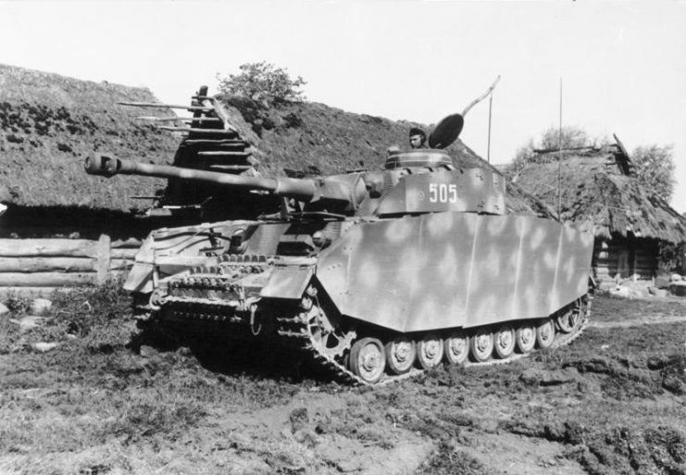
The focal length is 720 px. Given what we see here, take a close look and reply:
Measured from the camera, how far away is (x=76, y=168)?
1443 cm

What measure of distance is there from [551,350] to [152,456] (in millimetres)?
7781

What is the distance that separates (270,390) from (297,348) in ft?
1.76

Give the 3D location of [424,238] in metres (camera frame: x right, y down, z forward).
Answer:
(1.06, 0.01, 9.27)

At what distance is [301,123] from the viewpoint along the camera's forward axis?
61.5 ft

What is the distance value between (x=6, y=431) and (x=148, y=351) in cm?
373

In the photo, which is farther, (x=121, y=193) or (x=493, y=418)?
(x=121, y=193)

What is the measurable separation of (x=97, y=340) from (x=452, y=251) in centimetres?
551

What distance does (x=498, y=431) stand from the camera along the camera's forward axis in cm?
652

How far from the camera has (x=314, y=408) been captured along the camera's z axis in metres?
7.23

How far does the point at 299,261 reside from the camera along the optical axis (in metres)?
7.97

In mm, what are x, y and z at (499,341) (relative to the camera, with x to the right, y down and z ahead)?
(2396, 1588, 10953)

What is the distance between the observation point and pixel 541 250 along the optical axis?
11516 mm

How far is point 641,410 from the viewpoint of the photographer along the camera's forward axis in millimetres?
7281

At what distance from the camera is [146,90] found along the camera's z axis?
1969cm

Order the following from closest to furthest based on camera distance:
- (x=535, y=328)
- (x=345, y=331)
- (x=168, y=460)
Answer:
1. (x=168, y=460)
2. (x=345, y=331)
3. (x=535, y=328)

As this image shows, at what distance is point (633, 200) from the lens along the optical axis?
25234 mm

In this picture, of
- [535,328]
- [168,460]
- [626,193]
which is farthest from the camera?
[626,193]

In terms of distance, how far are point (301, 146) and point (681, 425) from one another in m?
12.4

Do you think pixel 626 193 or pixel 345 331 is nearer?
pixel 345 331

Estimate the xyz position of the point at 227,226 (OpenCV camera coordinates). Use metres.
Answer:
(-1.69, -0.16, 10.45)

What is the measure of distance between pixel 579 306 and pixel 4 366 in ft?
30.9

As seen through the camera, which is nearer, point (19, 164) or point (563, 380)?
point (563, 380)
